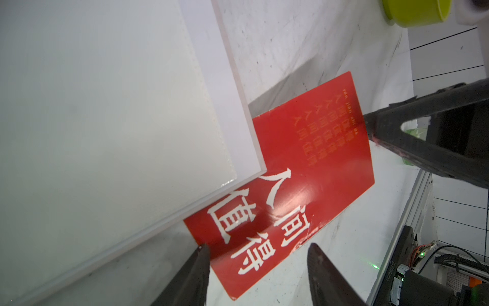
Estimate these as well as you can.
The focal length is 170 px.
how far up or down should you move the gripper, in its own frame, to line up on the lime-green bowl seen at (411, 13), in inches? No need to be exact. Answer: up: 5
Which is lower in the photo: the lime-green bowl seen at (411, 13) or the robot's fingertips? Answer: the robot's fingertips
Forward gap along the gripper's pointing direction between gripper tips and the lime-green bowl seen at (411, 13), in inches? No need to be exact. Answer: 7
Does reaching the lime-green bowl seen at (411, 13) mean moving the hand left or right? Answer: right
